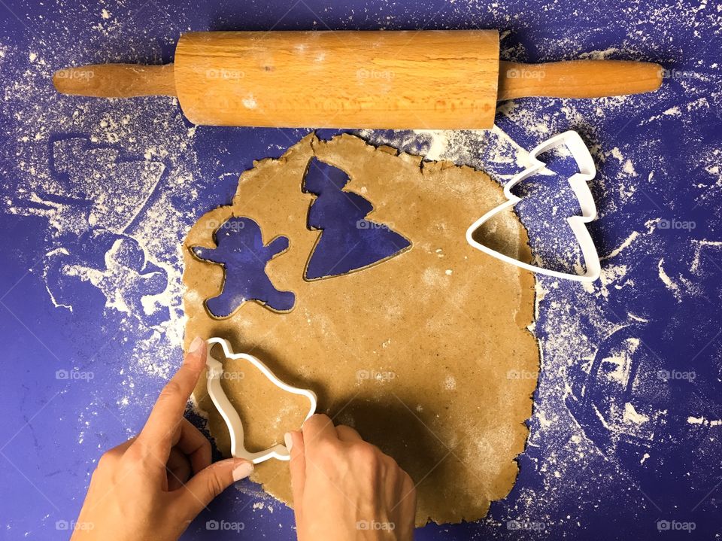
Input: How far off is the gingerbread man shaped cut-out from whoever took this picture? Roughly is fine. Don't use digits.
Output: Forty-nine centimetres
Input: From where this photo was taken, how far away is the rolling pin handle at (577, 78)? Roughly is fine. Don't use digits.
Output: Forty-four centimetres
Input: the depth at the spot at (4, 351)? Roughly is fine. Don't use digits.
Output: Fifty-one centimetres
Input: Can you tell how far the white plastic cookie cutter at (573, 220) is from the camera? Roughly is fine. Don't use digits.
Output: Forty-seven centimetres
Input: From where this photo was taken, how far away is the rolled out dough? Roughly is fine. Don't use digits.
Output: Forty-eight centimetres
